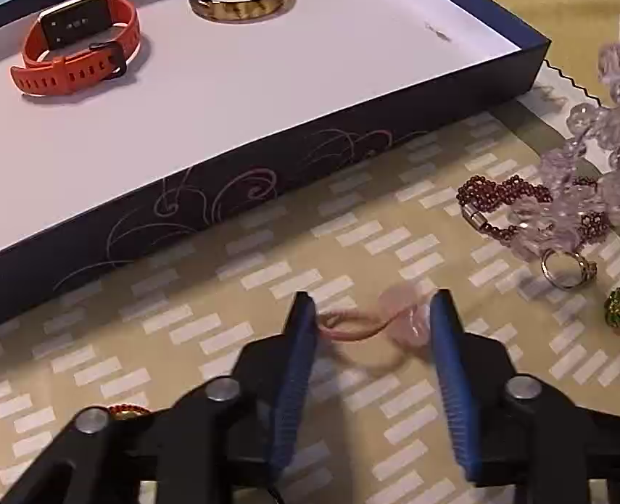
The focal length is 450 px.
**Compute the depth of the point at <567, 257> in camera coordinates. I need it in inches.**
Maybe 6 in.

**what depth is the point at <212, 217> at
I need it in inches.**
It's about 6 in away.

**Along the viewing direction, how far away is the point at <357, 279>, in inches?**
Approximately 6 in.

**What's the camera's distance to the point at <448, 467>, in inches?**
Roughly 4 in from the viewpoint.

**what depth is the point at <59, 270> at
I need it in inches.**
5 in, roughly.

**What depth does the camera see the point at <602, 14> at, in inches?**
It's about 10 in away.

